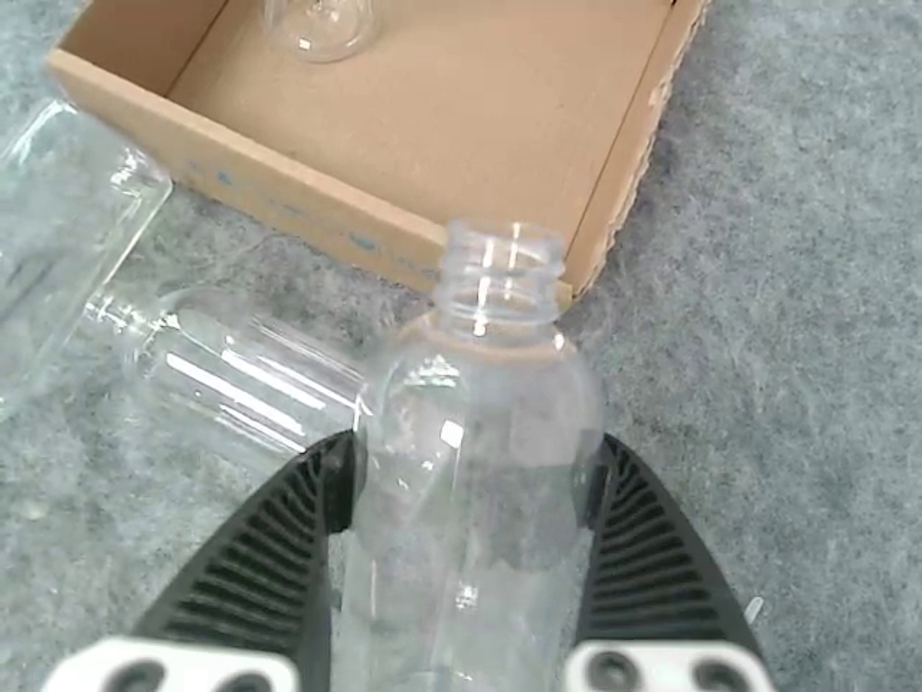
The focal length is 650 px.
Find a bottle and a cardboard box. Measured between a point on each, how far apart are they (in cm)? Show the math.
Bottle: pixel (327, 29), depth ≈ 26.1 cm
Cardboard box: pixel (484, 108), depth ≈ 24.8 cm
Gap across the image ≈ 7.2 cm
Depth gap = 26.1 - 24.8 = 1.3 cm
Distance = √(gap across the image² + depth gap²) = √(7.2² + 1.3²) = 7.3 cm
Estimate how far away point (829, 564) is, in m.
0.228
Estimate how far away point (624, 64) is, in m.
0.258
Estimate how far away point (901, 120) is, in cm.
28.4
